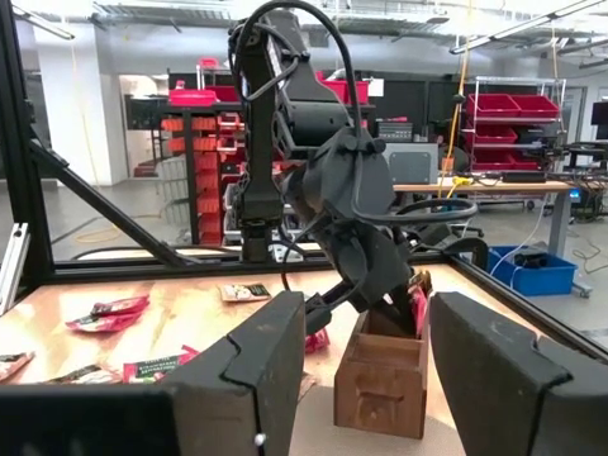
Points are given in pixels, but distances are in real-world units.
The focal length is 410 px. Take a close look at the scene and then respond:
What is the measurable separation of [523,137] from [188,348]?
486.8 centimetres

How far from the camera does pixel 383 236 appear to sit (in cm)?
36.5

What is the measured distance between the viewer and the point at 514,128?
4.50 meters

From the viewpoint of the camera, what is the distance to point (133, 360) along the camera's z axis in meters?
0.47

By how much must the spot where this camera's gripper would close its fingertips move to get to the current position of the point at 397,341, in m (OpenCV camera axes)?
(0.069, 0.085, 0.262)

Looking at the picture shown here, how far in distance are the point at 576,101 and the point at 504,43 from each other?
1.23 m

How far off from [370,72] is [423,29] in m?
0.77

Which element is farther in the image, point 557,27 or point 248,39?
point 557,27

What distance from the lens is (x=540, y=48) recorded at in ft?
16.19

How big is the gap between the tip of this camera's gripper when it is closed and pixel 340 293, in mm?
316

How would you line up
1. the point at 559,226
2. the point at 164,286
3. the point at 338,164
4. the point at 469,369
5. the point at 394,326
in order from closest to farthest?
1. the point at 469,369
2. the point at 338,164
3. the point at 394,326
4. the point at 164,286
5. the point at 559,226

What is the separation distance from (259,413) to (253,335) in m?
0.02

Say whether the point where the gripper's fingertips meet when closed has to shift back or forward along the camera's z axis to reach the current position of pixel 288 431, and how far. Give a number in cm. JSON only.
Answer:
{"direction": "back", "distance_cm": 2.8}

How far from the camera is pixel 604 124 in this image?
15.369 feet

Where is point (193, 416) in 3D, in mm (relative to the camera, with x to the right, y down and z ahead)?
(-10, 17, 38)

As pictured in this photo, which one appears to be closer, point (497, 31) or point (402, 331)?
point (402, 331)

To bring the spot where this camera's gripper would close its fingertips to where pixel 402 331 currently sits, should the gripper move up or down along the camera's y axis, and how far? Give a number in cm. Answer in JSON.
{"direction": "down", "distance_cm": 9.0}

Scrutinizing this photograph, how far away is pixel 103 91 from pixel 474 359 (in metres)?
5.49

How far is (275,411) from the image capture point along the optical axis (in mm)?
69

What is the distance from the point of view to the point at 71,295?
661mm

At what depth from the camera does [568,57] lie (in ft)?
16.22

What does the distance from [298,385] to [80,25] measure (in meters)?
5.55

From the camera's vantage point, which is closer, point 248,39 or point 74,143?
point 248,39

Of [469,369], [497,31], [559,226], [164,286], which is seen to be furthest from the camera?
[497,31]

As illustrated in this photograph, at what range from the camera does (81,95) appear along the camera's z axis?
4710mm

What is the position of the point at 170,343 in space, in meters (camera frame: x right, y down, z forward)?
(-0.164, 0.143, 0.512)

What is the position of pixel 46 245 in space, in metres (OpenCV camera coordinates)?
(-0.430, 0.029, 0.704)
